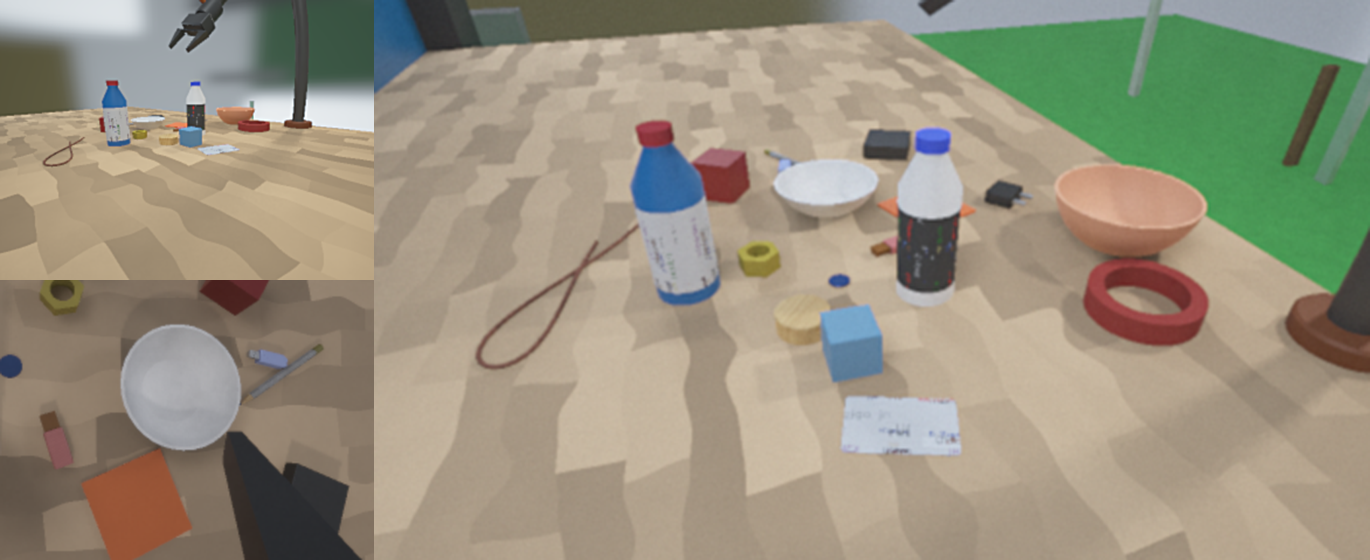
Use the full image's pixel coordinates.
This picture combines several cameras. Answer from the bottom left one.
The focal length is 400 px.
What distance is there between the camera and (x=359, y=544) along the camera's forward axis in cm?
49.1

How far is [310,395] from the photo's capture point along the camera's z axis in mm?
485

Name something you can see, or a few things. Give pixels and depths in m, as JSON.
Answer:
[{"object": "coin", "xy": [9, 365], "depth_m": 0.362}, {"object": "plug", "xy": [55, 441], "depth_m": 0.365}, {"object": "nut", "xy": [66, 282], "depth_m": 0.377}, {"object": "bowl", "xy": [180, 387], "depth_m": 0.423}, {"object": "tile", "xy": [136, 507], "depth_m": 0.397}]

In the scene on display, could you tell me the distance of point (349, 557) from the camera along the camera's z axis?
0.319ft

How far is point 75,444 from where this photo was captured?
38.3cm

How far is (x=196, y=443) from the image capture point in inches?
15.57

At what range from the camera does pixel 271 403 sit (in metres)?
0.466

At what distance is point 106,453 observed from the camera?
393 mm

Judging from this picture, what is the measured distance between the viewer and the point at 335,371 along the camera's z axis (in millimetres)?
501
